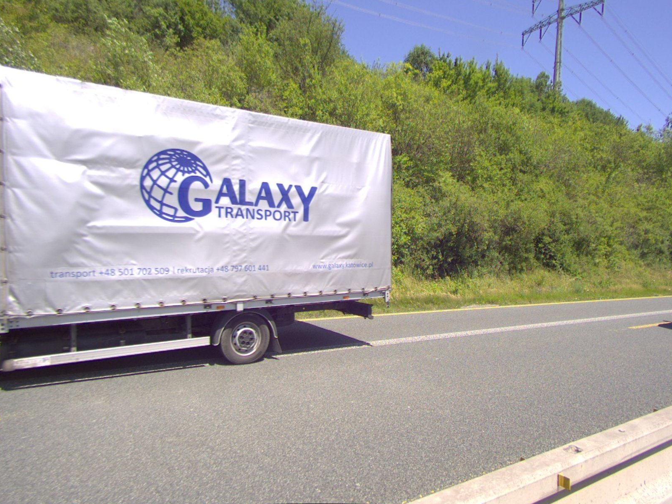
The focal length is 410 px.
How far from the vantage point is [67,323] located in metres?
4.35

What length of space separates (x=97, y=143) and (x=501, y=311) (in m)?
10.3

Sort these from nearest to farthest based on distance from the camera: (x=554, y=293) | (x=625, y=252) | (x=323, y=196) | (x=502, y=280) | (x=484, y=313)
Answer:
(x=323, y=196)
(x=484, y=313)
(x=554, y=293)
(x=502, y=280)
(x=625, y=252)

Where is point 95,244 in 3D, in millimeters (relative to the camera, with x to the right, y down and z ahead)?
(-2678, -84, 4498)

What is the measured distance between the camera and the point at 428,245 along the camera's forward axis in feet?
22.9

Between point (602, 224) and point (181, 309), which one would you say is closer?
point (181, 309)

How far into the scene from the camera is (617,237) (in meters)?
27.1

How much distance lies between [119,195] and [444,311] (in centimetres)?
832

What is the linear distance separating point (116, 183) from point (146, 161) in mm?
397

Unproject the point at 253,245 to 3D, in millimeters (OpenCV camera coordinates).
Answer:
(-1069, -84, 5347)

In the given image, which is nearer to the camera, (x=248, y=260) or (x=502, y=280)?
(x=248, y=260)

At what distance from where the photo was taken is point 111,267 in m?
4.49

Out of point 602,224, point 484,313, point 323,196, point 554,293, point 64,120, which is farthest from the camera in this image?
point 602,224

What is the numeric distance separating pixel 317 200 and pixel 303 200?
0.22 m

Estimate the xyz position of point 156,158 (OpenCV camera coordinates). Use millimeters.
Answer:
(-2036, -1019, 4635)

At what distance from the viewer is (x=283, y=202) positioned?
5539 mm

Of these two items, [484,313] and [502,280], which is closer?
[484,313]

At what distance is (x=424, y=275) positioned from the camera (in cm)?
689

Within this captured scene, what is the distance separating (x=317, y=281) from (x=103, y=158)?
300cm

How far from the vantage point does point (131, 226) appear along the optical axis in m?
4.46

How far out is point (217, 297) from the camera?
5.05 m

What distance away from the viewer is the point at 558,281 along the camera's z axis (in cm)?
1942

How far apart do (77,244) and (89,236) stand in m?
0.14
